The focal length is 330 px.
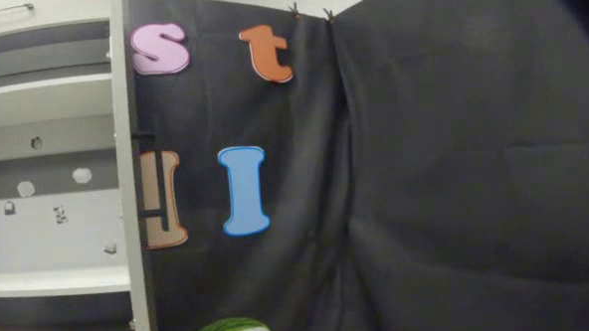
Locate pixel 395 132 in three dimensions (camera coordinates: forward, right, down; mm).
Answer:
(1083, 363, -136)

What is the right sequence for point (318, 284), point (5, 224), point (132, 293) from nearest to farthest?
point (132, 293), point (5, 224), point (318, 284)

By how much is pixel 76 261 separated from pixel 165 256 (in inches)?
10.85

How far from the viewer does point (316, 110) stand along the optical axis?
117.0cm

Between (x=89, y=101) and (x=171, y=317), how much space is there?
0.774 meters

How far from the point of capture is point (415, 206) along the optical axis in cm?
100.5

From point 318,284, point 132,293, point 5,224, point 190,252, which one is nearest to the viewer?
point 132,293

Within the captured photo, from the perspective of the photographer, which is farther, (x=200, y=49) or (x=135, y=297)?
(x=200, y=49)

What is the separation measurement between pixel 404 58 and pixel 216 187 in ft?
2.763

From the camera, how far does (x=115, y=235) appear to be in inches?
27.95

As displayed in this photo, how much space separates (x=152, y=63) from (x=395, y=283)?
3.746 ft

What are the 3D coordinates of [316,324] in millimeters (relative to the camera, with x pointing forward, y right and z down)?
(1131, 139, 689)

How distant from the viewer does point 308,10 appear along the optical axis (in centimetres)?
136.1

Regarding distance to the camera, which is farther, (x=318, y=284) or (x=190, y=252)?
(x=318, y=284)

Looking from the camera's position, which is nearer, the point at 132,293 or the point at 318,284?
the point at 132,293

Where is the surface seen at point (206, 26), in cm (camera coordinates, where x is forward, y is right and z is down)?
(103.5, -26.2, -58.2)

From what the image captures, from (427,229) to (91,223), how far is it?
100.5 cm

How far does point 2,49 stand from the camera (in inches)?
18.34

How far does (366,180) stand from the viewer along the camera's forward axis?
3.836ft

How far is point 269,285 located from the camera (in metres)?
1.012

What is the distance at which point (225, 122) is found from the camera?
100.0 centimetres

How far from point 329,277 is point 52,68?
1.243 meters

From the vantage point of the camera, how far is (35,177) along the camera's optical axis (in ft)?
2.011
